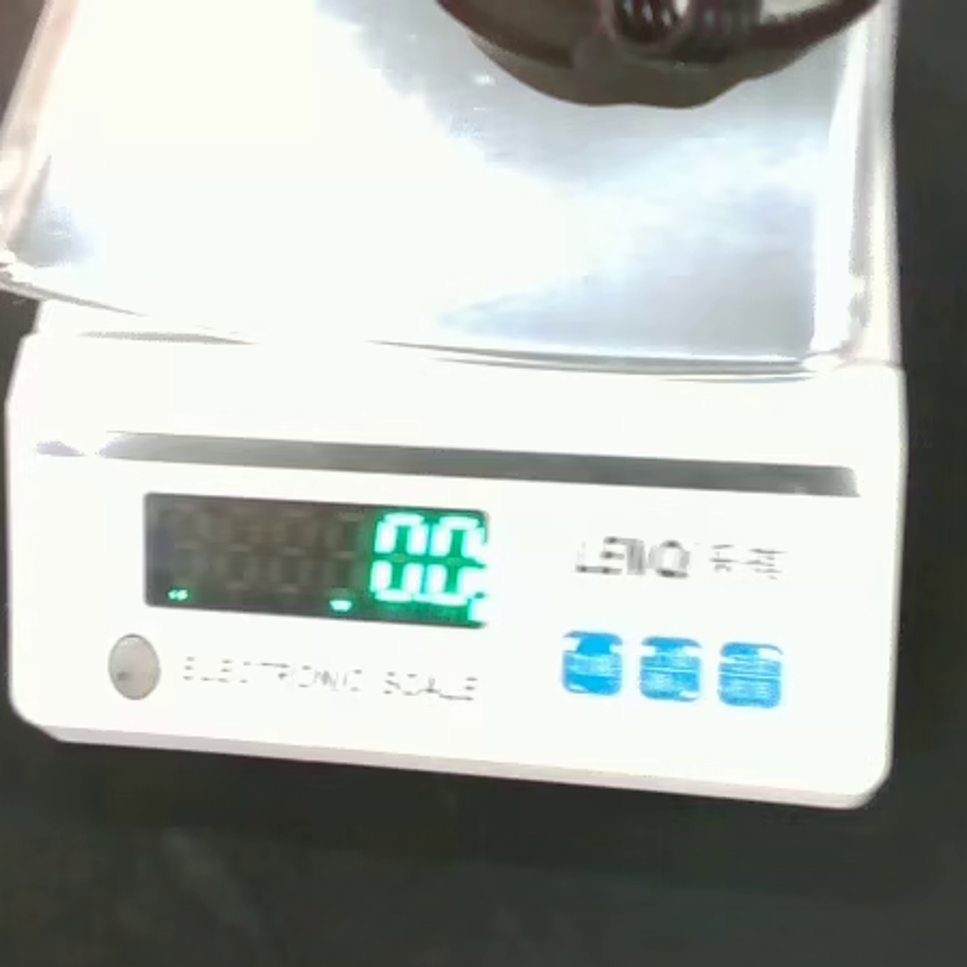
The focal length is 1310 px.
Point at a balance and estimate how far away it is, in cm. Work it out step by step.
Position in the image: (451, 431)
Opposite edges: (7, 403), (903, 403)
Size in the image = 903 - 7 = 896 px
Actual size ≈ 18.9 cm
Distance from the camera = focal length · actual size / size in the image = 1310 · 18.9 / 896 = 27.6 cm
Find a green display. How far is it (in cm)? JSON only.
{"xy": [425, 565], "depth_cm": 27.8}
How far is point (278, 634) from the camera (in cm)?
28.4
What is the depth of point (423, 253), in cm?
28.3
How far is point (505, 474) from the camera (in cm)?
27.4
